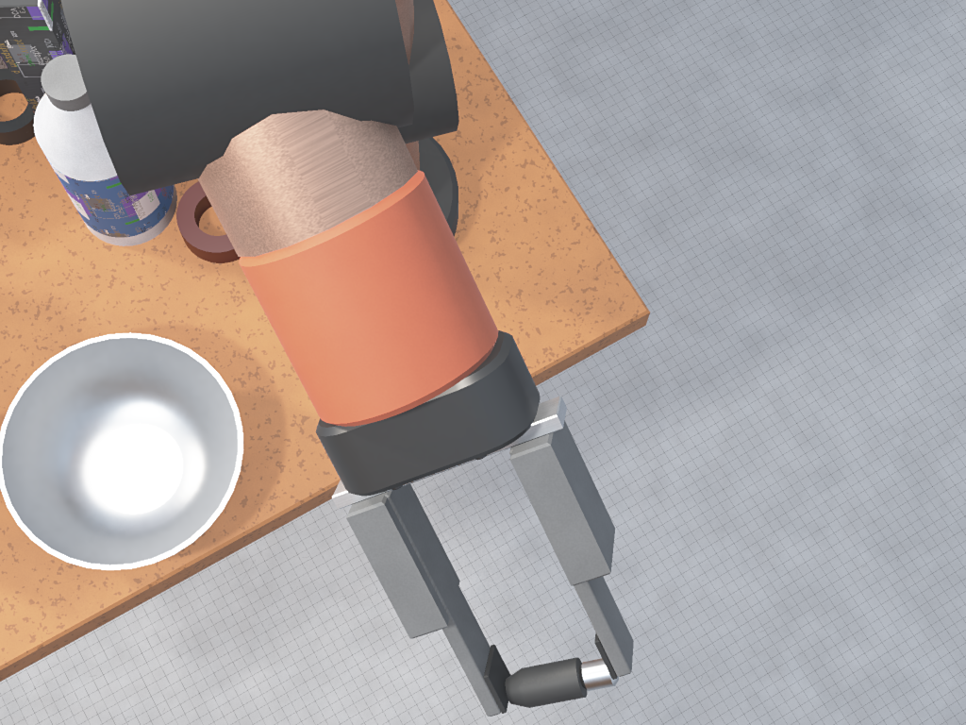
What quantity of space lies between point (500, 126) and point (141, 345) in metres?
0.293

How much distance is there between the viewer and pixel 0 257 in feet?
3.347

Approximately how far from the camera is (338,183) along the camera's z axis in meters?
0.500

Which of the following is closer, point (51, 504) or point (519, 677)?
point (519, 677)

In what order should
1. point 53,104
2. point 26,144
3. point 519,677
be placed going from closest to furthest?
point 519,677 → point 53,104 → point 26,144

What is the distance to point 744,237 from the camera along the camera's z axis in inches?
80.56

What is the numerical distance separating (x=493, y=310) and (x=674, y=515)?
0.968m

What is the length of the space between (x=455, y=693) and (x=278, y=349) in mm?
947

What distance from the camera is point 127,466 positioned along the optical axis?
0.972 metres

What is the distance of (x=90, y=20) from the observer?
0.465 meters

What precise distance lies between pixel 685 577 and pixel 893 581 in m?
0.262

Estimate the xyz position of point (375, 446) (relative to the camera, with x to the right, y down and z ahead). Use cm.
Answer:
(-3.8, 3.0, 54.1)

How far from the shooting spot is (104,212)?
97.2cm

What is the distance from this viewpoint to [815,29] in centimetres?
214.9

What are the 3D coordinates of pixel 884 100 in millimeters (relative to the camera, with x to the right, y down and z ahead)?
(561, -366, 2115)

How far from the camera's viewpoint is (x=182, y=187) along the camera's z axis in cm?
103.9

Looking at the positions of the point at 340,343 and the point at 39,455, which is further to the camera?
the point at 39,455
